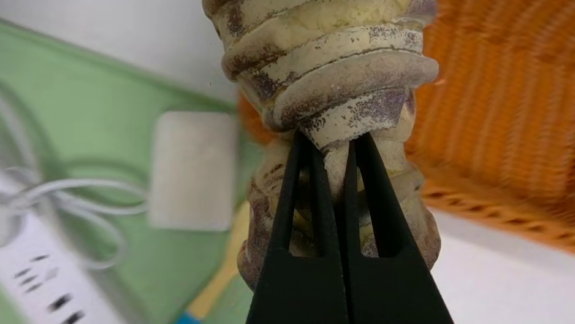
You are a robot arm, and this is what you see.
Locate the striped brown loaf with one point. Don't guess: give "null" if it isn't shown.
Answer: 320,43
Depth estimate for point 547,234, please. Report lengths in centimetres. A rough figure will do.
Answer: 23 cm
Which is closer to where the photo was taken from, point 268,300 or the white rounded block? Don't guess: give "null" if it isn't shown.
Answer: point 268,300
